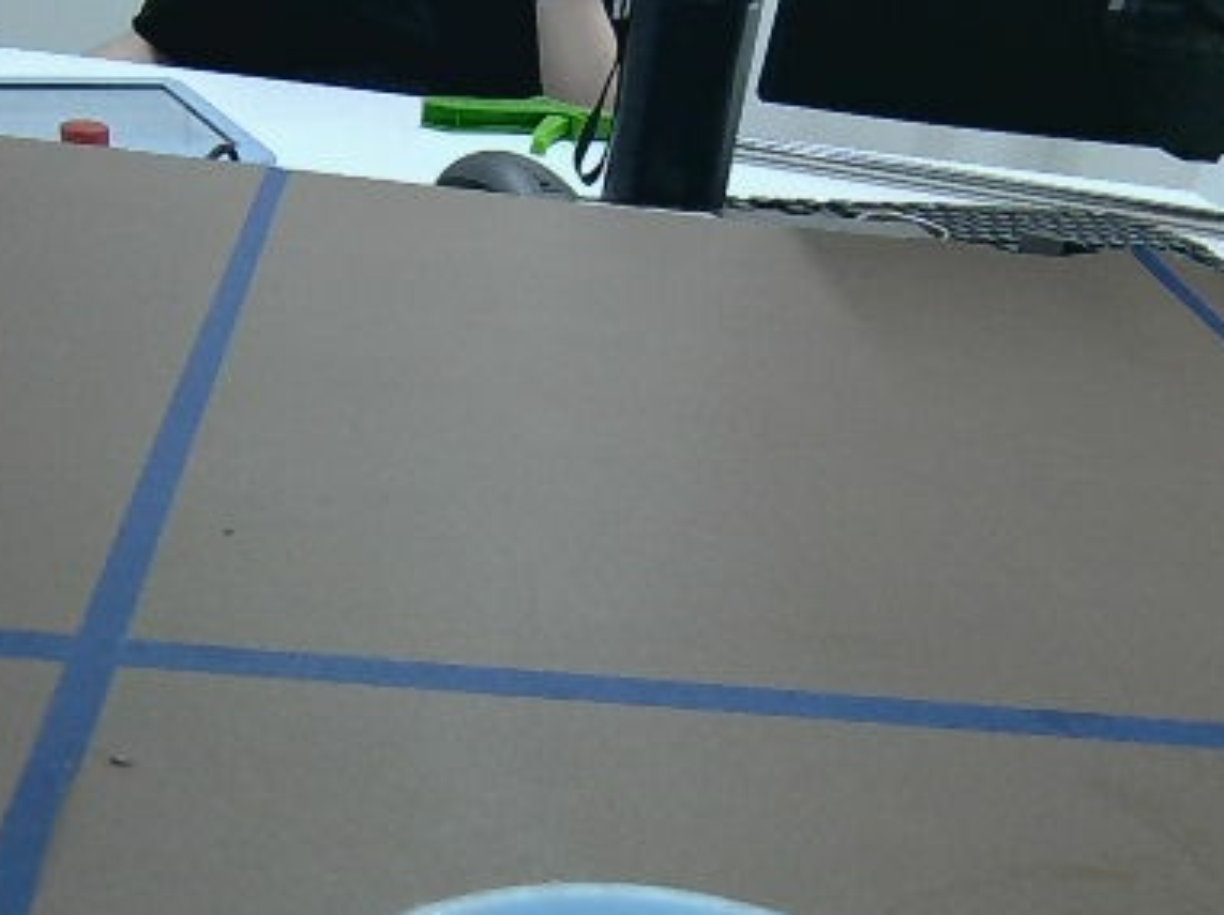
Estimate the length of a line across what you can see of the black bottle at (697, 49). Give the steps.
Physical size ~ 6.6 cm
Edges: (626, 38), (750, 58)
Apparent size = sqrt((750 - 626)**2 + (58 - 38)**2) = 126 px
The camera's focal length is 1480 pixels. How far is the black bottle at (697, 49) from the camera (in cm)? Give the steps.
Depth = focal length * physical size / apparent size = 1480 * 6.6 / 126 = 77.5 cm
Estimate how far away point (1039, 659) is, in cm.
35.9
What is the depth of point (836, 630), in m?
0.360
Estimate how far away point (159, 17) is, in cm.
135.3
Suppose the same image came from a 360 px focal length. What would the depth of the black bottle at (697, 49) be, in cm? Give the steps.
Depth = focal length * physical size / apparent size = 360 * 6.6 / 126 = 18.9 cm
